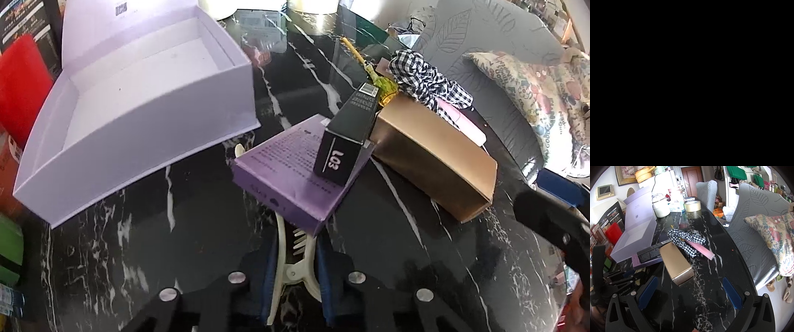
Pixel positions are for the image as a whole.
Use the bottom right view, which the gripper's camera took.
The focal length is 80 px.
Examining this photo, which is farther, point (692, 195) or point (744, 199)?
point (692, 195)

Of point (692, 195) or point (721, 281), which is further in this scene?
point (692, 195)

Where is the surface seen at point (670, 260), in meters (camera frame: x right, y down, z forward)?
(-0.042, 0.016, 0.163)

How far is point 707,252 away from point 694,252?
0.097ft

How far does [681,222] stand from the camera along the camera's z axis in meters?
0.353

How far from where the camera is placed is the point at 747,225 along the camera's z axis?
0.291 m

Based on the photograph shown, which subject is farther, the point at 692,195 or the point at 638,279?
the point at 692,195

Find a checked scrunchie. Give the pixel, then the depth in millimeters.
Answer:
(684, 237), 190 millimeters

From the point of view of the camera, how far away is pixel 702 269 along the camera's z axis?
0.178 m

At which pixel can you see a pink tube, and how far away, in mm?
[702,251], 184 mm

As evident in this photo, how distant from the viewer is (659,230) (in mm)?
338

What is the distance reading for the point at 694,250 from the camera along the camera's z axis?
0.189 m

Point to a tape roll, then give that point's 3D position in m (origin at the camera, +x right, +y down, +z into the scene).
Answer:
[692,206], at (0.014, -0.271, 0.397)

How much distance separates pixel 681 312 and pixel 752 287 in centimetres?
16.2

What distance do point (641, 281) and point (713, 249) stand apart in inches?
8.80

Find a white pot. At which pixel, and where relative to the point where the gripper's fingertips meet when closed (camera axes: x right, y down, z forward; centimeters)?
(661,207), offset (-17.9, -31.5, 26.2)

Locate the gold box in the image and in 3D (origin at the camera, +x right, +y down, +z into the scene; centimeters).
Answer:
(676, 261), at (-2.8, 1.8, 15.8)

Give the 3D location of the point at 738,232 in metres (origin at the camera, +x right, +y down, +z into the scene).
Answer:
(0.259, -0.112, 0.358)

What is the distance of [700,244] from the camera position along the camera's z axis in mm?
192

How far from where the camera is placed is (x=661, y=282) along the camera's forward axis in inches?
6.86

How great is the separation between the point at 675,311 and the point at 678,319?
0.066ft

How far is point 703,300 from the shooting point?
0.134 metres
